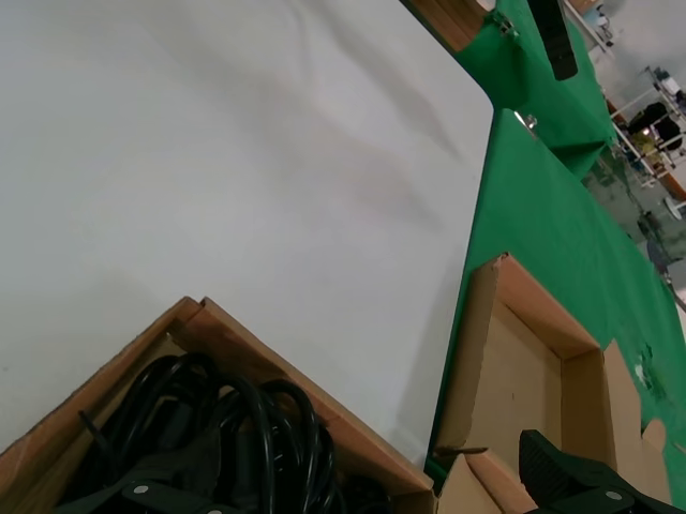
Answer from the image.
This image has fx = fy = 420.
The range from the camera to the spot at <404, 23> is 739 mm.
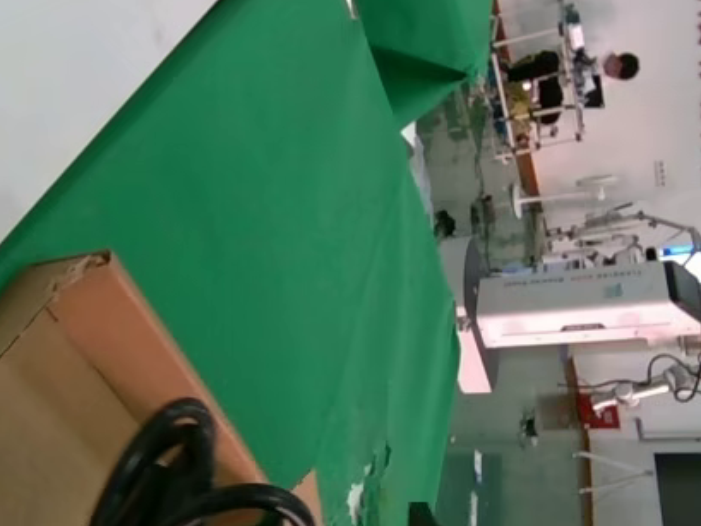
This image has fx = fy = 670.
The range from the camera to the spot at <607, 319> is 2931 mm.
